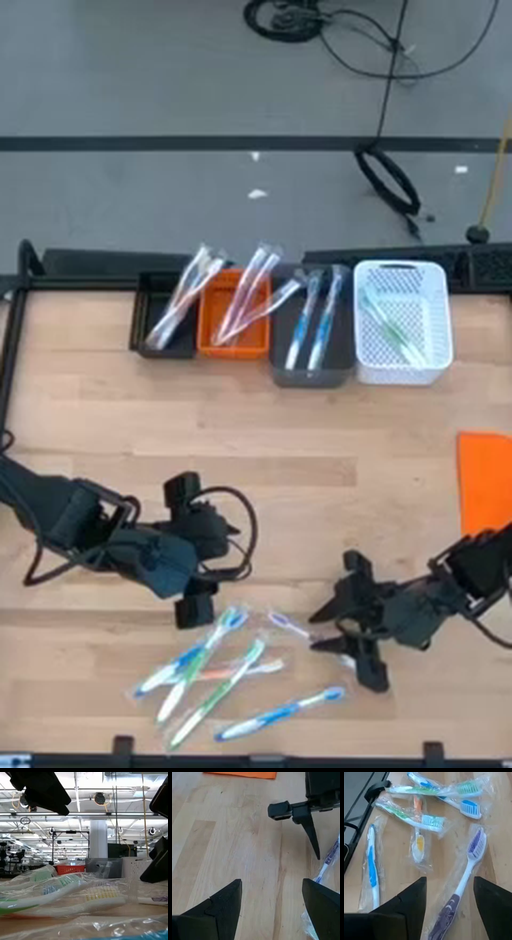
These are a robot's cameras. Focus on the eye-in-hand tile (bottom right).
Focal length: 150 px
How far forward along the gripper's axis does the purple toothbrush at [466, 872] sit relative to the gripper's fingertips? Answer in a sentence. To be level with the purple toothbrush at [466, 872], the gripper must still advance 30mm.
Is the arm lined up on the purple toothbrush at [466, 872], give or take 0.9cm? Nope.
